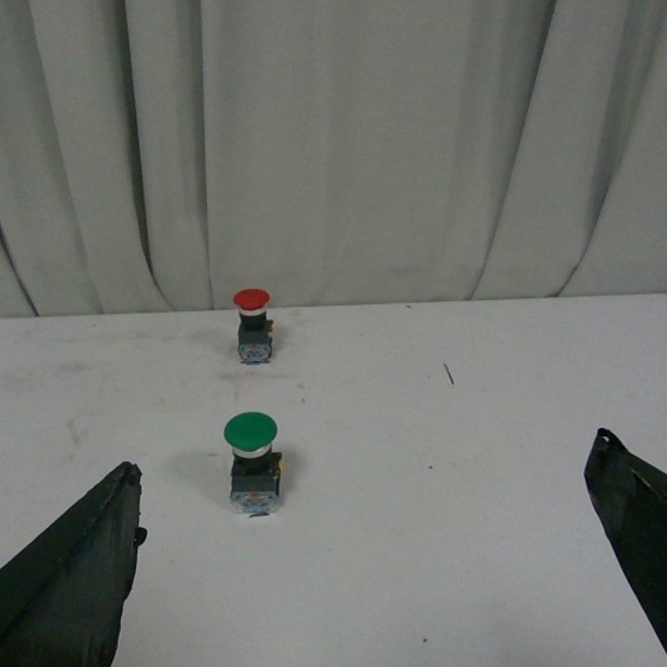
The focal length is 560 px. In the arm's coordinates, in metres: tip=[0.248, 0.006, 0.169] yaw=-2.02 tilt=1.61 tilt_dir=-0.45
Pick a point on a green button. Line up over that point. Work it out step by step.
Green button: at (250, 431)
Spot straight below the gripper: below the image
Error right in the image ≈ -0.049 m
Error up in the image ≈ 0.240 m
Image right, in the arm's axes = (cos(yaw), sin(yaw)) = (cos(-2.02), sin(-2.02)) = (-0.434, -0.901)
Image up, in the arm's axes = (-sin(yaw), cos(yaw)) = (0.901, -0.434)
Move = error right × image right + error up × image up = -0.049 × (-0.434, -0.901) + 0.240 × (0.901, -0.434) = (0.238, -0.060) m
Target = tip + move = (0.248, 0.006) + (0.238, -0.060) = (0.486, -0.054) m
Length of the move = √(0.238² + (-0.060)²) = 0.245 m
Lined up already (within 0.02 m)? 0.245 ≥ 0.02, so no
